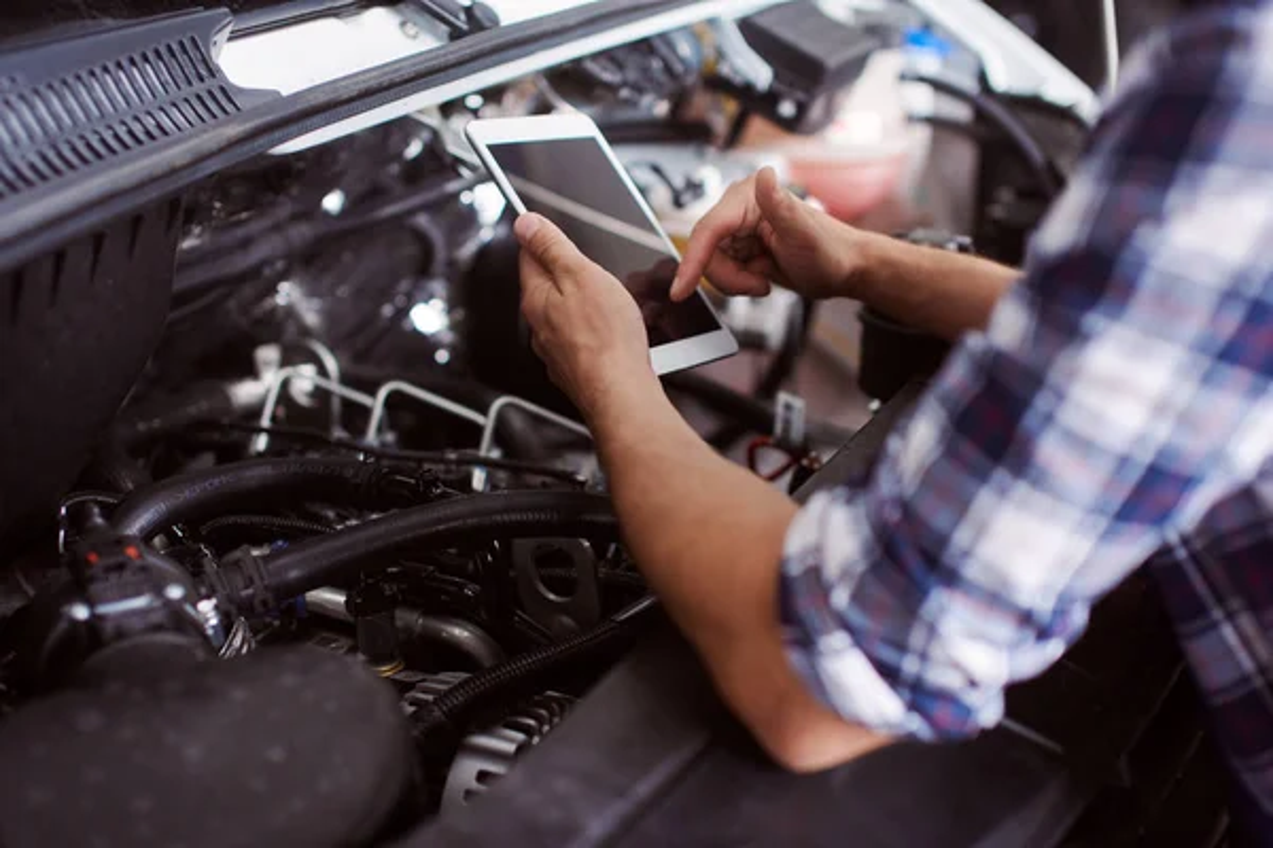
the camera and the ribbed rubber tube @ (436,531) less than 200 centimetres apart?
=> Yes.
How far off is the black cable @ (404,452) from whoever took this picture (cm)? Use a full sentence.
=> The z-distance from the camera to the black cable @ (404,452) is 125.2 centimetres.
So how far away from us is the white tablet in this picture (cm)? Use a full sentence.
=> The z-distance from the camera to the white tablet is 118.6 centimetres.
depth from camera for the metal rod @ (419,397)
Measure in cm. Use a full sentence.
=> In camera coordinates, the metal rod @ (419,397) has a depth of 146.4 centimetres.
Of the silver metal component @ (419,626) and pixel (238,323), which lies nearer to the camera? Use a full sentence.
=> The silver metal component @ (419,626) and pixel (238,323) differ in depth, and the closer of them is the silver metal component @ (419,626).
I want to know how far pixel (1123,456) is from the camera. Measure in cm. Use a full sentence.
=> In camera coordinates, pixel (1123,456) has a depth of 77.5 centimetres.
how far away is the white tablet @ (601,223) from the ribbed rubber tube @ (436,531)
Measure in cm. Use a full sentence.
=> The estimated distance from the white tablet @ (601,223) to the ribbed rubber tube @ (436,531) is 28.4 centimetres.
